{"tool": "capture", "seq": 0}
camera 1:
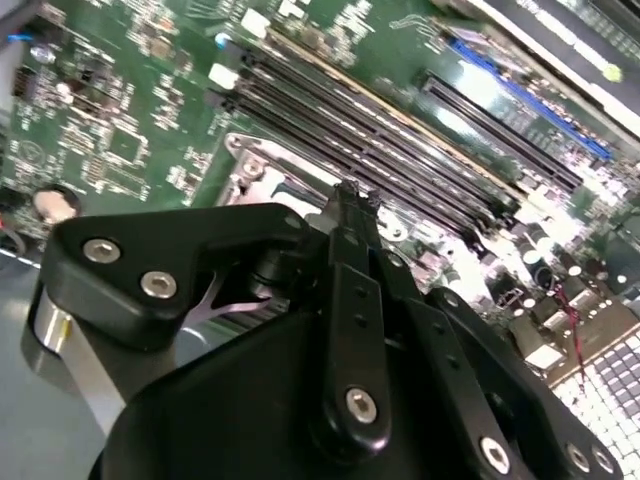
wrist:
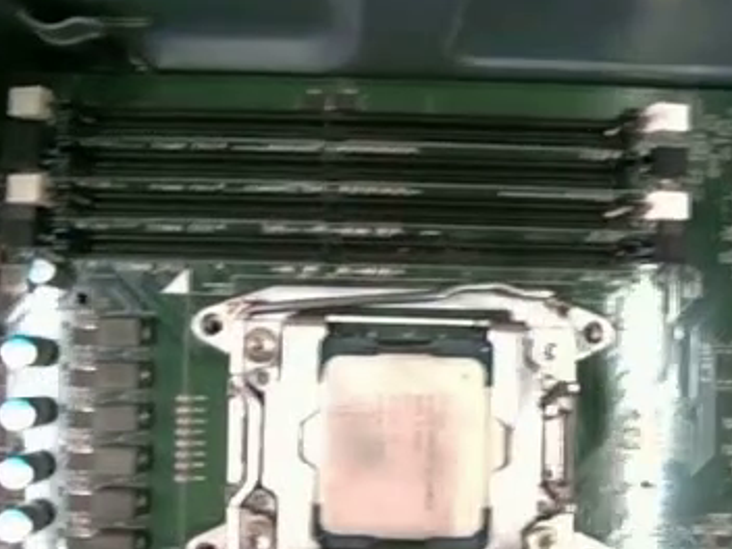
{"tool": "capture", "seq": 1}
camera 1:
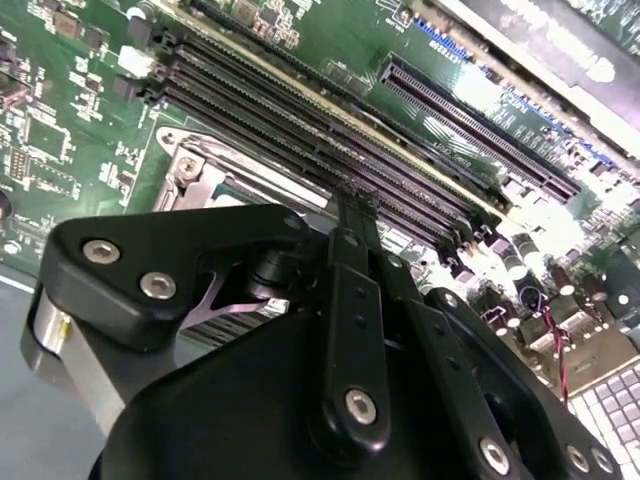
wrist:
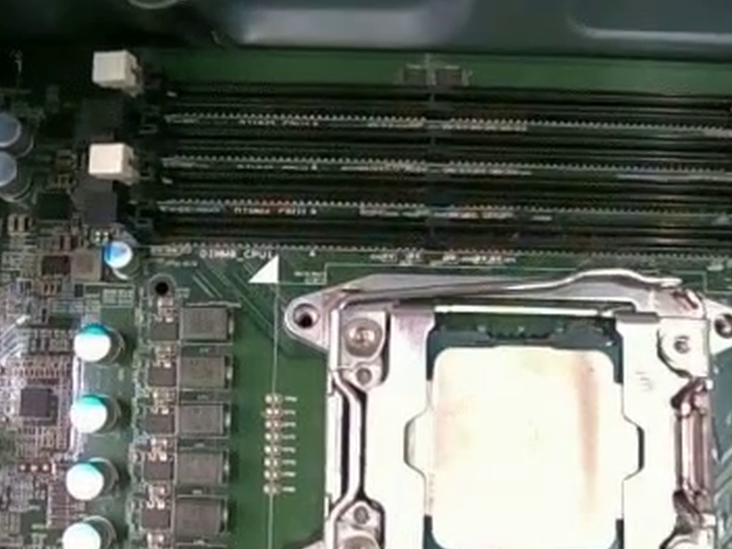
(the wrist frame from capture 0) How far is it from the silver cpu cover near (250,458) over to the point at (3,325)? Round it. 7 cm or so.
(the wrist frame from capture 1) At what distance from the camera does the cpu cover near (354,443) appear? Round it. Approximately 17 cm.
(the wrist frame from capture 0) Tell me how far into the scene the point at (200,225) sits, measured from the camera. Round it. Approximately 20 cm.
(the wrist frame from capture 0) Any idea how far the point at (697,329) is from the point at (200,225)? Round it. Estimated: 13 cm.
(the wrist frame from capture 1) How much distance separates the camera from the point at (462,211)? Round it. The camera is 19 cm from the point at (462,211).
